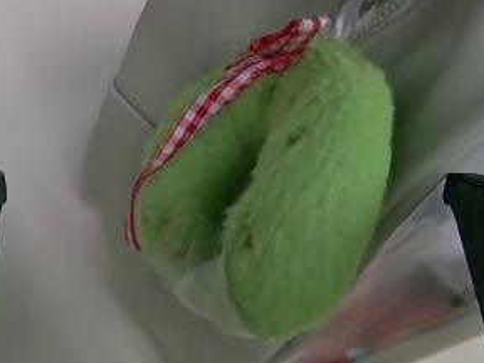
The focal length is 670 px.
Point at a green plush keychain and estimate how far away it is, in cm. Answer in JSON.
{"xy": [259, 189], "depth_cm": 9.9}
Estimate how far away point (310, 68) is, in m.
0.105
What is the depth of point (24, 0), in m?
0.300
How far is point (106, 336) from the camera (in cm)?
20.9
